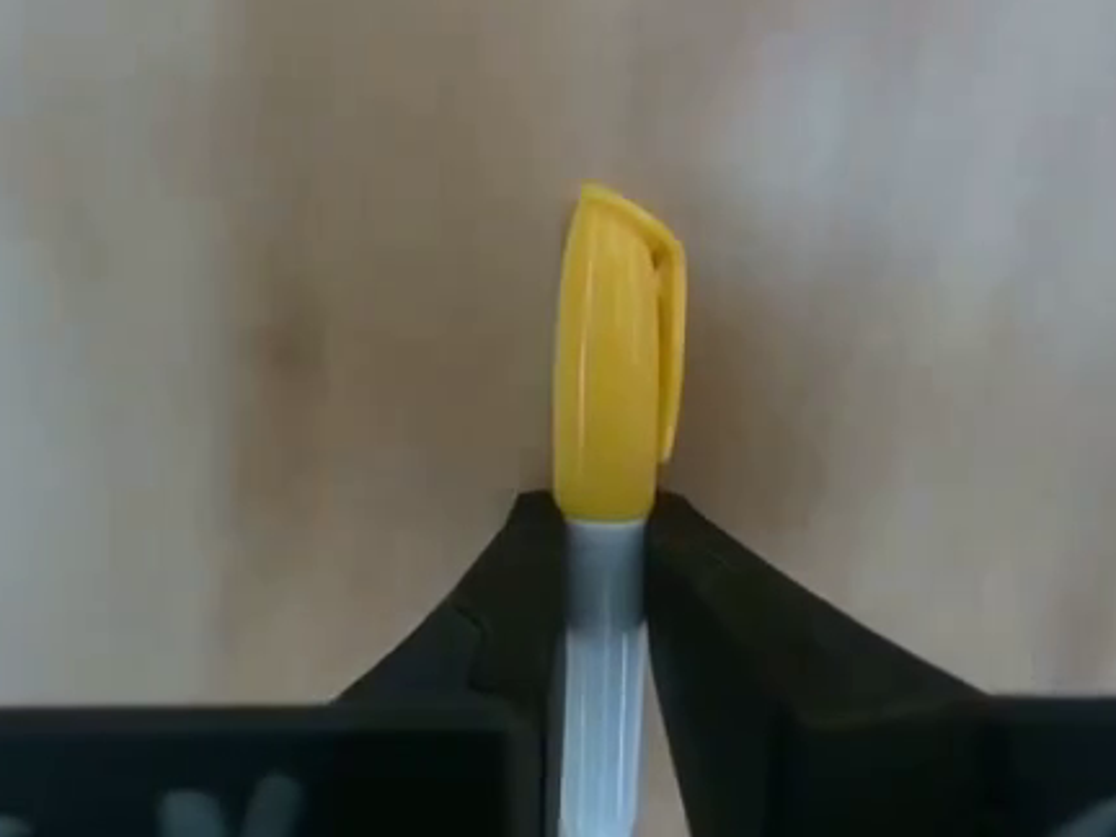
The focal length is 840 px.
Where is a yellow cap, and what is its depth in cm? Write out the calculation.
Pixel: (618, 352)
Edges: (608, 521), (629, 202)
Size in the image = √((629 - 608)² + (521 - 202)²) = 320 px
Real size ≈ 3.8 cm
Distance = focal length × real size / size in the image = 840 × 3.8 / 320 = 10.0 cm
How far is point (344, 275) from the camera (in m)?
0.105
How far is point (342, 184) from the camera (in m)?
0.102
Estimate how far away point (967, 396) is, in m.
0.106
